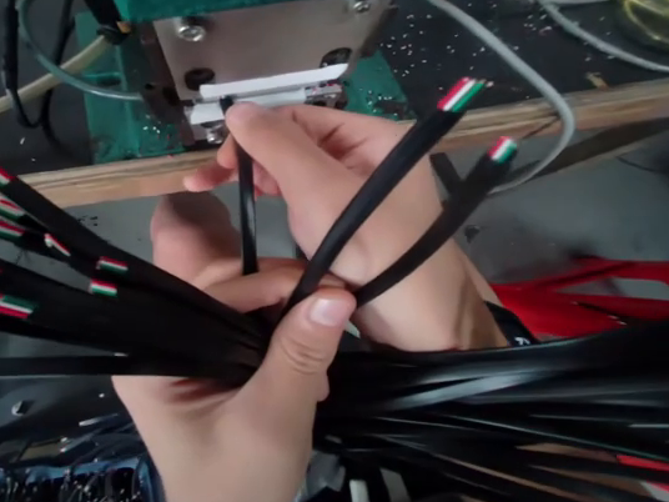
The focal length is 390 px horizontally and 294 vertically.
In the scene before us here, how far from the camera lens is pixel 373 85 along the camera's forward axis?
0.730 feet

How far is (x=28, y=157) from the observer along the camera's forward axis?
0.184 m

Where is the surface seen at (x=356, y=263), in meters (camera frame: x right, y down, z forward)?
(0.006, 0.005, 0.137)

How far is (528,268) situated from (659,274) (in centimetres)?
20.8

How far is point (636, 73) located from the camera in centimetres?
28.4

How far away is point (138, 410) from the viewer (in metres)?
0.139

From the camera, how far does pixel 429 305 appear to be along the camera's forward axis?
14.9 cm

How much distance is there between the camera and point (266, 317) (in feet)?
0.462

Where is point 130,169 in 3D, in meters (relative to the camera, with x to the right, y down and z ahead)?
(-0.104, -0.053, 0.179)

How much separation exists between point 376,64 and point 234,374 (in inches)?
8.93

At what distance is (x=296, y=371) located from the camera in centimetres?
14.0

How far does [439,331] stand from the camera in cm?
15.6

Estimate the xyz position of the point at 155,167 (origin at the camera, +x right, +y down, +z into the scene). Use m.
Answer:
(-0.091, -0.055, 0.183)

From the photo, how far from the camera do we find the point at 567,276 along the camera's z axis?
3.056 feet
